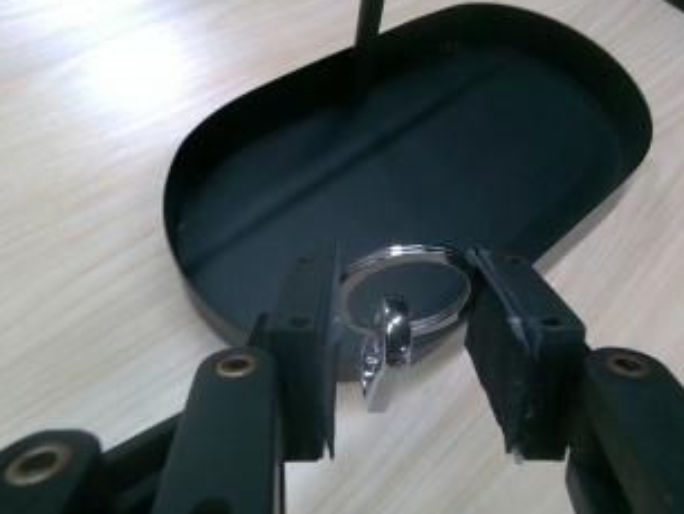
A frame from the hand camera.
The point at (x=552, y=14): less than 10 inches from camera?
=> no
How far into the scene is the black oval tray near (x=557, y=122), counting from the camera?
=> 12.2 inches.
